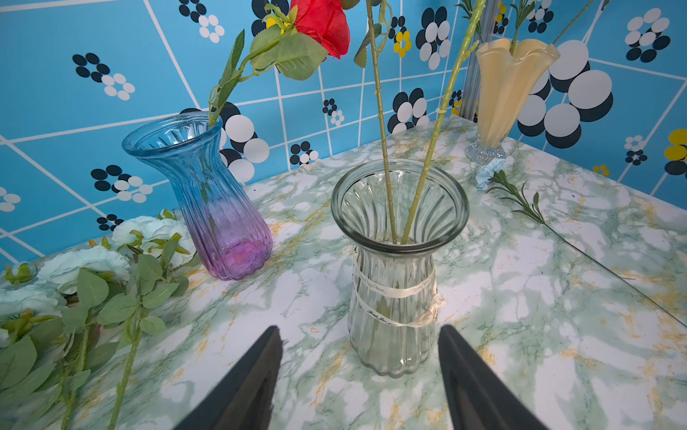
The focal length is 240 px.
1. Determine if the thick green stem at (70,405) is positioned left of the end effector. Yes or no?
Yes
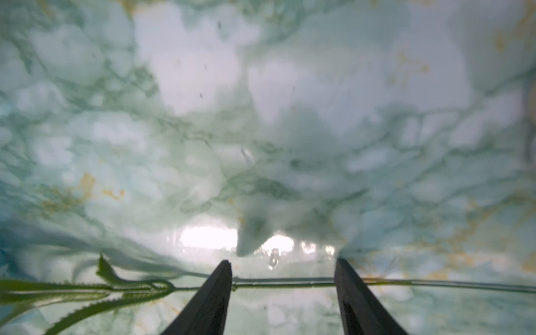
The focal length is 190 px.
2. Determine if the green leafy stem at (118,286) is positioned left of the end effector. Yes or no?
Yes
